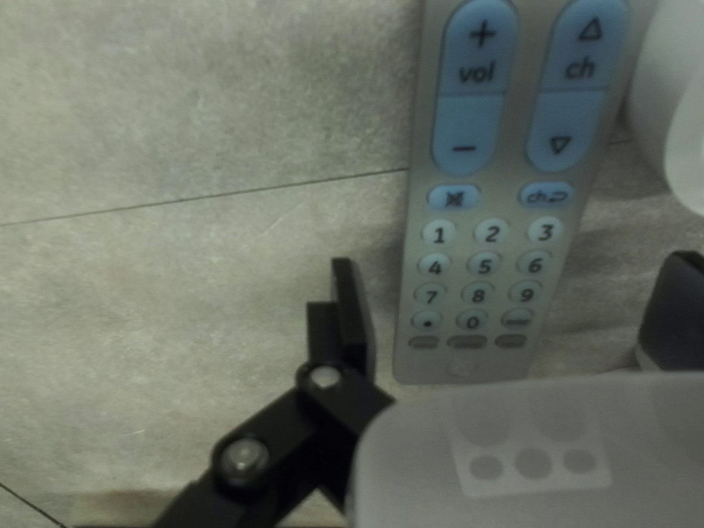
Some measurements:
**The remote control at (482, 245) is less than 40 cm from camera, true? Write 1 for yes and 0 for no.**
1

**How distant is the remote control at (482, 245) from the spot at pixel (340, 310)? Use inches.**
The distance is about 2.0 in.

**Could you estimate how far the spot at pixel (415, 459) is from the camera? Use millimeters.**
About 73 mm.

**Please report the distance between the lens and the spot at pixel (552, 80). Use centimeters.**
11.9 cm, roughly.

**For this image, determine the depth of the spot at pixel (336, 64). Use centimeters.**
The spot at pixel (336, 64) sits about 13.5 cm away.

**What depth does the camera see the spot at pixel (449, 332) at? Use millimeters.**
Estimated at 174 mm.

